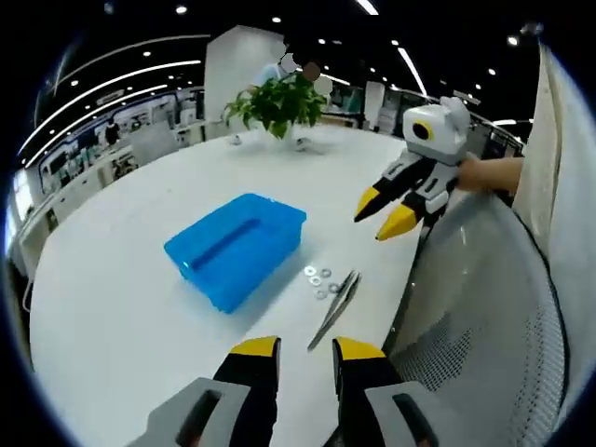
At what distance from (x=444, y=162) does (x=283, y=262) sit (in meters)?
0.251

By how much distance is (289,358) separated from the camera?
0.172 metres

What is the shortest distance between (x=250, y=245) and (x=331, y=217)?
16.0 cm

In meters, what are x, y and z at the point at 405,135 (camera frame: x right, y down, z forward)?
(0.122, -0.137, 0.202)

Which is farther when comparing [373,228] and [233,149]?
[233,149]

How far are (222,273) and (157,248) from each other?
0.157m

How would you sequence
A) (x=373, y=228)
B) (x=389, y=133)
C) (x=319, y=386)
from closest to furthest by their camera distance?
(x=319, y=386)
(x=373, y=228)
(x=389, y=133)

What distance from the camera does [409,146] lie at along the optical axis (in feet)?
0.705

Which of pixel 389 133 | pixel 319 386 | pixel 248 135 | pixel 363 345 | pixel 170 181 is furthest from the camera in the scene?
pixel 389 133

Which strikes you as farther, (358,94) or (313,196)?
(358,94)

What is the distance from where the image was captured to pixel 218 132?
2631 millimetres

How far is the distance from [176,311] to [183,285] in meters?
0.042

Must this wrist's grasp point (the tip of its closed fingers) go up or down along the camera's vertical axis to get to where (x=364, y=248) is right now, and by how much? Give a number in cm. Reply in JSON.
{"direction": "up", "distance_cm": 5.0}

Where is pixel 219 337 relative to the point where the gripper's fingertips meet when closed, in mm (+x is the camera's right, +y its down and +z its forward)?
(-102, 44, 64)

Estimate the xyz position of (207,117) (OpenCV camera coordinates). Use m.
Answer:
(-1.723, -2.101, 2.470)

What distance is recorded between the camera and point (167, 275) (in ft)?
0.763

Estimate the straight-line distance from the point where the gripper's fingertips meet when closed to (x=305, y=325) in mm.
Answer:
93

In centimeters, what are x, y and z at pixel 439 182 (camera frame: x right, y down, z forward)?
(14.7, -6.9, 18.2)

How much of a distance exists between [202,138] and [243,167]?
134.78 inches

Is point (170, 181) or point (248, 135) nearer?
point (170, 181)

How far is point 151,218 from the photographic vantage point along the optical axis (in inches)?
13.30

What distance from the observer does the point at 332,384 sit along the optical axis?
153mm

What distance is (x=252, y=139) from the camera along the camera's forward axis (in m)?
0.910

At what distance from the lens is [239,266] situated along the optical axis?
256 millimetres

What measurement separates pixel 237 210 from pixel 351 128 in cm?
158.0

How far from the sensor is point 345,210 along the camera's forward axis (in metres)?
0.390

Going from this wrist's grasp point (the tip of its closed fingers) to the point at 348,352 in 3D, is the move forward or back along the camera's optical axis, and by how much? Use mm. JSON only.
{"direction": "back", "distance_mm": 30}
